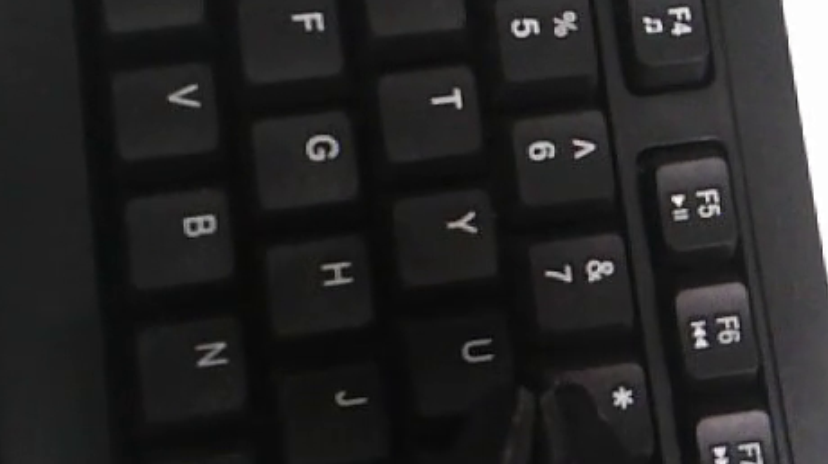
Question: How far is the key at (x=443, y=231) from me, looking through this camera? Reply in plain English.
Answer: Estimated at 12.8 cm.

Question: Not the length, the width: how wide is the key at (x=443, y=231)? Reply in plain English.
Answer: That'd be about 1.4 cm.

